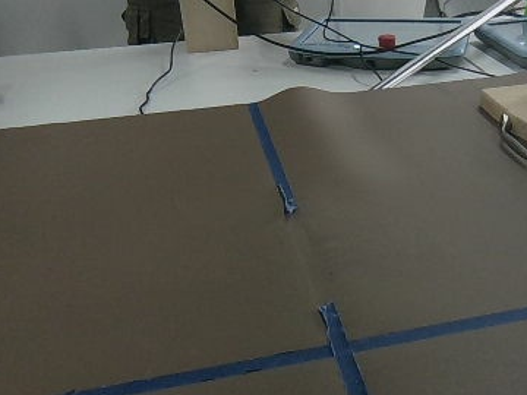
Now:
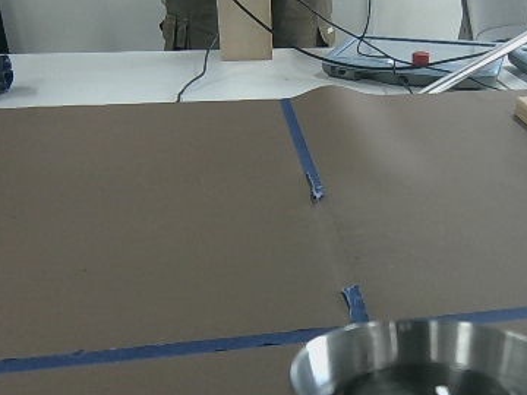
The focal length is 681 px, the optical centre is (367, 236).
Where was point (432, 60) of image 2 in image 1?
[398, 43]
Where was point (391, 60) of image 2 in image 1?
[358, 45]
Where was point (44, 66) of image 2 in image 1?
[8, 71]
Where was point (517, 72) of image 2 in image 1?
[484, 47]
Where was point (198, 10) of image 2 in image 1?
[160, 0]
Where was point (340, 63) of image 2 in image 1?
[306, 50]
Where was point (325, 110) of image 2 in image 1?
[293, 115]
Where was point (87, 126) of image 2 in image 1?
[58, 146]
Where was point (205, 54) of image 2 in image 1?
[171, 48]
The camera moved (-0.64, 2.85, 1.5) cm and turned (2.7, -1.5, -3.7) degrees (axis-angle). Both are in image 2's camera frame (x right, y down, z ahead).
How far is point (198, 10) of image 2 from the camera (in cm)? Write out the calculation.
Match in image 1: (160, 0)
Lens distortion: small
Corrected for the turn = (160, 0) rotated by (-2.7, 1.5, 3.7) degrees = (197, 25)
Shift in y = 25 - 10 = 15 px
Pixels from centre = 25 - 236 = -211 px
Depth = (focal length * move down - pixels from centre * move ahead) / shift = (681 * 2.85 - (-211) * 1.5) / 15 = (1940.85 - (-316.5)) / 15 = 2257.35 / 15 = 150.5 cm
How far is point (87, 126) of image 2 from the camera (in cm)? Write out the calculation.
Match in image 1: (58, 146)
Lens distortion: small
Corrected for the turn = (58, 146) rotated by (-2.7, 1.5, 3.7) degrees = (86, 160)
Shift in y = 160 - 126 = 34 px
Pixels from centre = 160 - 236 = -76 px
Depth = (focal length * move down - pixels from centre * move ahead) / shift = (681 * 2.85 - (-76) * 1.5) / 34 = (1940.85 - (-114)) / 34 = 2054.85 / 34 = 60.4 cm
